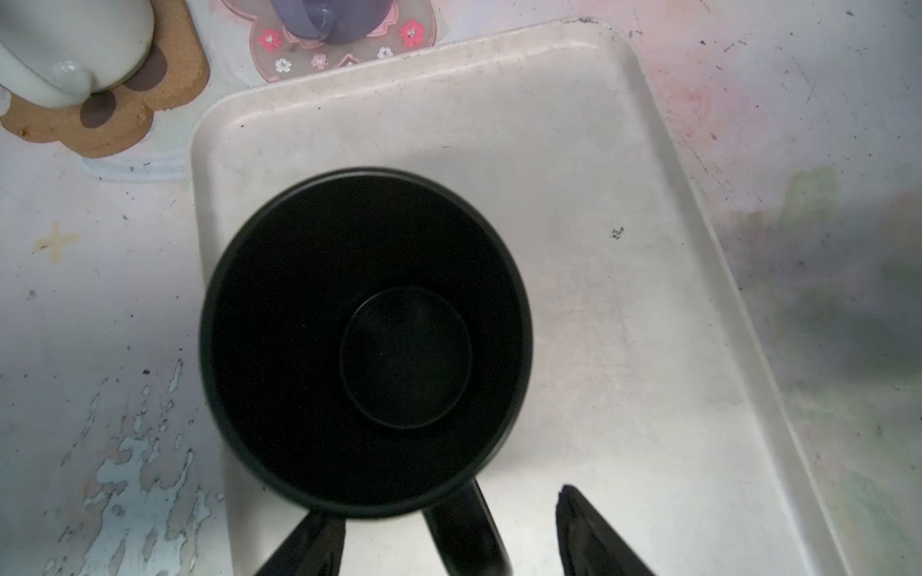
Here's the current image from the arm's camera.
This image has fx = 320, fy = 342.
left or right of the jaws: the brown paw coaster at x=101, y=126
left
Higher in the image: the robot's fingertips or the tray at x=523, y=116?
the tray at x=523, y=116
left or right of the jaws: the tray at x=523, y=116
right
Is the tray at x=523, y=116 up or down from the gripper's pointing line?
up
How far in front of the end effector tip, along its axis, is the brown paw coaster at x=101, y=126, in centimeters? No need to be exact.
about 15 cm
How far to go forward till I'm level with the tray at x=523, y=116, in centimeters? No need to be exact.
about 16 cm
